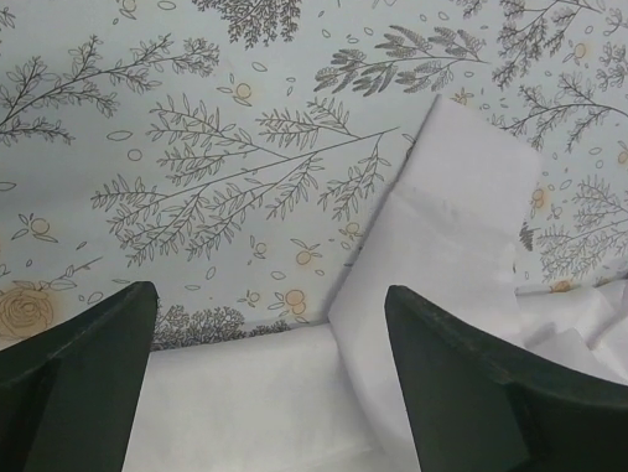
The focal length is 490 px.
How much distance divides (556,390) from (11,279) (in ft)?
0.75

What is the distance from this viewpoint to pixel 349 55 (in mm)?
258

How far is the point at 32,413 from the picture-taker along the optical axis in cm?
7.2

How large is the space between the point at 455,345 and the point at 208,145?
176 millimetres

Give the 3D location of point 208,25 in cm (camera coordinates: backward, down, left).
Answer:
(-22.5, -9.9, 5.0)

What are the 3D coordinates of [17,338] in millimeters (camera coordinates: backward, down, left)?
(-224, 50, 144)

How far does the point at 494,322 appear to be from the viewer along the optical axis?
337 mm

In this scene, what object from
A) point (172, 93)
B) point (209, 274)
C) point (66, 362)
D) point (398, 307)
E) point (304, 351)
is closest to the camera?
point (66, 362)

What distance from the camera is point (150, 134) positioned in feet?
0.74

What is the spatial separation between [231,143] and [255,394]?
0.472 feet

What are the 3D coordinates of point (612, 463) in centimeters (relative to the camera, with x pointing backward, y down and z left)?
(-5.7, 2.5, -3.3)

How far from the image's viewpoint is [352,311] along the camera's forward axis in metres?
0.29

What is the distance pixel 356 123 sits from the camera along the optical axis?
26.9cm

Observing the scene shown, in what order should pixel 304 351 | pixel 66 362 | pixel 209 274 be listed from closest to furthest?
pixel 66 362, pixel 209 274, pixel 304 351

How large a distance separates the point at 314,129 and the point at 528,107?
147 mm

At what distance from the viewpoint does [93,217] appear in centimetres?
22.5

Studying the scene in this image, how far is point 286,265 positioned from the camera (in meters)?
0.27

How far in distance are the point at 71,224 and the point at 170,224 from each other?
0.05 m

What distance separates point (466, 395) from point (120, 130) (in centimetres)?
19.2

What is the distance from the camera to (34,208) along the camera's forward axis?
0.21 m

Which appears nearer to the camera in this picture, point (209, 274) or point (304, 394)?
point (209, 274)

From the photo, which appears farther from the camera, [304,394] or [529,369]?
[304,394]
